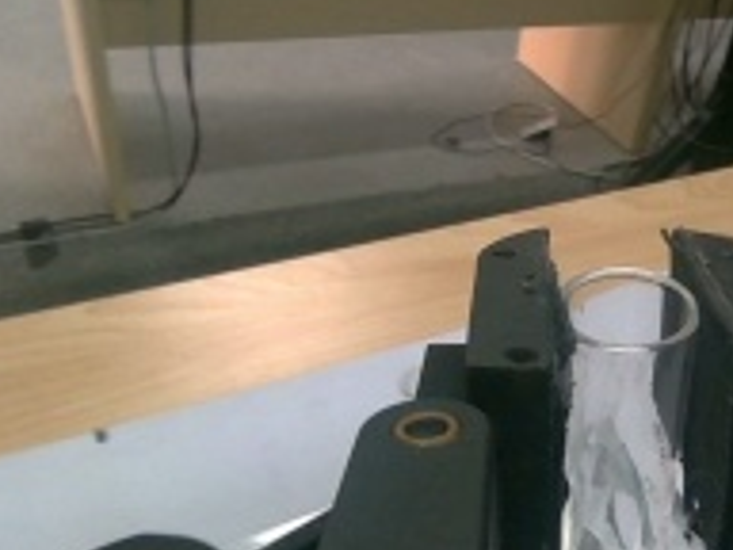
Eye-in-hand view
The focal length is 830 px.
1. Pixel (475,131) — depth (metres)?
I'd estimate 2.007 metres.
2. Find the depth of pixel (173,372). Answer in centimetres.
Looks like 38.3 centimetres.
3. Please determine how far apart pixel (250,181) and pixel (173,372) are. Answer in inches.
Estimated: 56.4 inches.
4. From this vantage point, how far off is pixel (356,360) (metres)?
It's roughly 0.361 metres from the lens.
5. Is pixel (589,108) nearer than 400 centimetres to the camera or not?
yes
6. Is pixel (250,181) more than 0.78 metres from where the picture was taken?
yes
